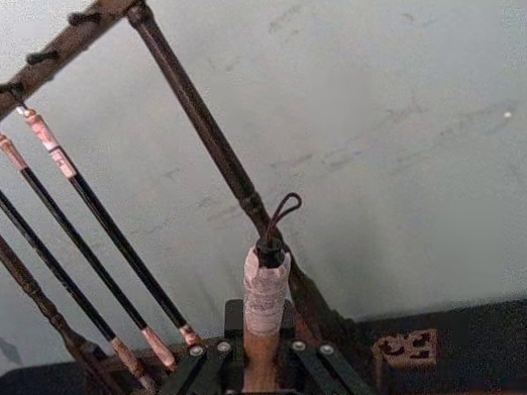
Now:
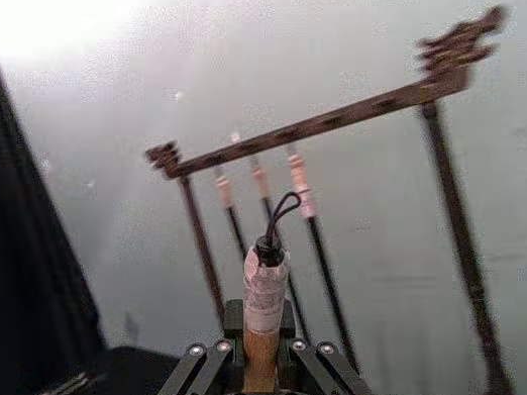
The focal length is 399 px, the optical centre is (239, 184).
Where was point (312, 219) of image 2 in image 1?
[78, 177]
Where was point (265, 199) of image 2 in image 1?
[26, 170]
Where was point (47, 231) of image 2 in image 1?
out of view
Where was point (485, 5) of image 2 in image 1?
out of view
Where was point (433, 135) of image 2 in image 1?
[150, 44]
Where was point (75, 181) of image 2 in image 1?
out of view
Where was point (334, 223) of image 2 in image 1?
[149, 174]
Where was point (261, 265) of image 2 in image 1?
on the gripper
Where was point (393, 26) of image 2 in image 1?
out of view
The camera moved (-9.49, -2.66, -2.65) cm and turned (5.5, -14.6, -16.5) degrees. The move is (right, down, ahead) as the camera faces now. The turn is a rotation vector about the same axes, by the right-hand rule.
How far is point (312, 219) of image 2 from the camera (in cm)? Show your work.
Match in image 1: (78, 177)
Lens distortion: small
Corrected for the turn = (78, 177) rotated by (-5.5, 14.6, 16.5) degrees = (189, 186)
Disparity in x = 189 - 312 = -123 px
Pixels from centre = 189 - 239 = -50 px
Depth = (focal length * move right - pixels from centre * move ahead) / disparity = (399 * (-9.49) - (-50) * (-2.65)) / (-123) = (-3786.51 - 132.5) / (-123) = -3919.01 / (-123) = 31.9 cm
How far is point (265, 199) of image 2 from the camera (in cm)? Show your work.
Match in image 1: (26, 170)
Lens distortion: small
Corrected for the turn = (26, 170) rotated by (-5.5, 14.6, 16.5) degrees = (149, 167)
Disparity in x = 149 - 265 = -116 px
Pixels from centre = 149 - 239 = -90 px
Depth = (focal length * move right - pixels from centre * move ahead) / disparity = (399 * (-9.49) - (-90) * (-2.65)) / (-116) = (-3786.51 - 238.5) / (-116) = -4025.01 / (-116) = 34.7 cm
